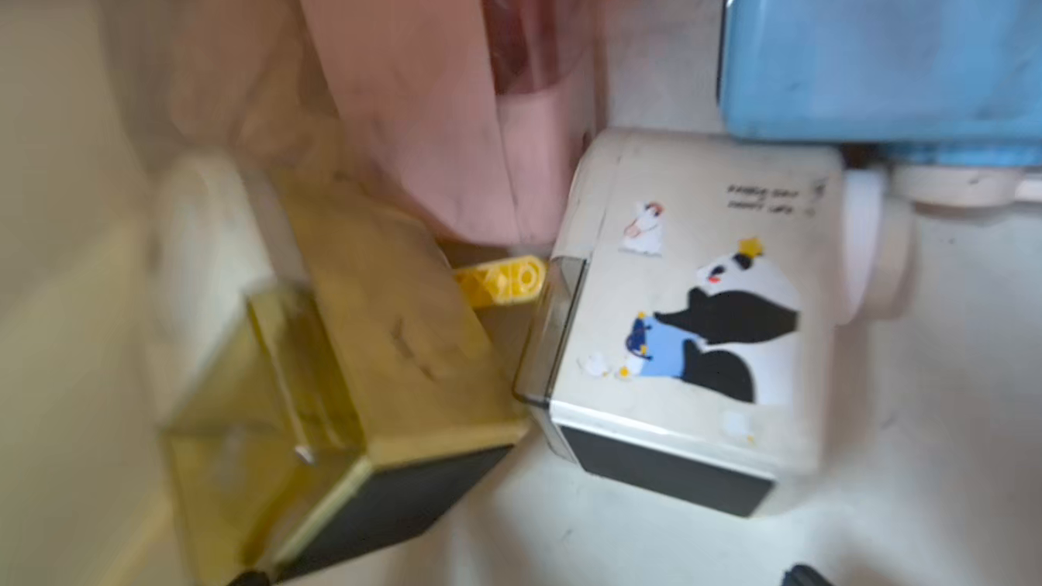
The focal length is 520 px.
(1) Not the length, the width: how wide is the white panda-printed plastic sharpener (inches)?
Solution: 2.5 inches
